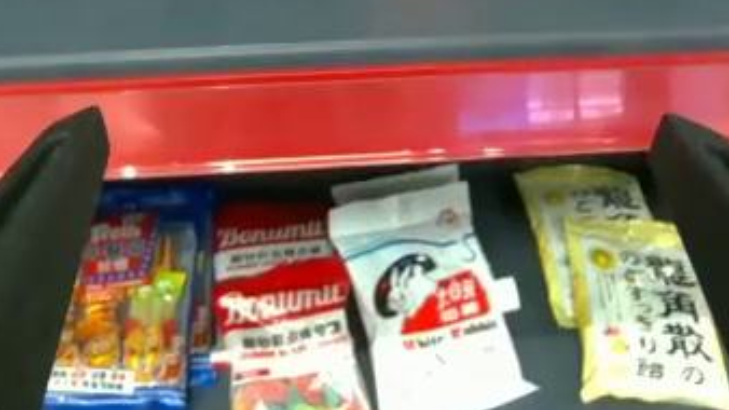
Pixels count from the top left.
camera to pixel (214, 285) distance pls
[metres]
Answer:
Around 0.644 m
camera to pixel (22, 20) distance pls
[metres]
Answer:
Around 0.286 m
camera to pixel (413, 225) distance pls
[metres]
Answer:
Around 0.671 m
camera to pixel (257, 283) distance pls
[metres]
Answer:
Around 0.632 m
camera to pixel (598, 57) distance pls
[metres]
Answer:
Around 0.284 m
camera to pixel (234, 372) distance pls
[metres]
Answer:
Around 0.602 m
